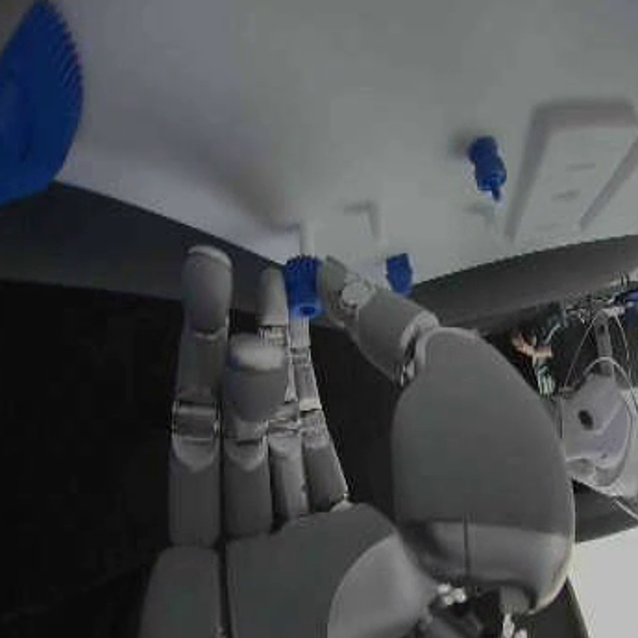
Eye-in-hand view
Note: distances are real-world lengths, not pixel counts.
Operator: Now find how far the point at [324, 145] is from the point at [496, 187].
Robot: 7.3 centimetres
Operator: What distance is there between the point at [274, 152] and the point at [276, 219]?
Robot: 4.3 centimetres
Operator: What depth would a depth sensor at the camera report for the point at [291, 110]?
Robot: 7.8 centimetres
Operator: Which is nearer to the camera, would you say: the point at [368, 137] or the point at [276, 219]?
Robot: the point at [368, 137]
Operator: What is the depth value of the point at [274, 152]?
Robot: 9.5 centimetres
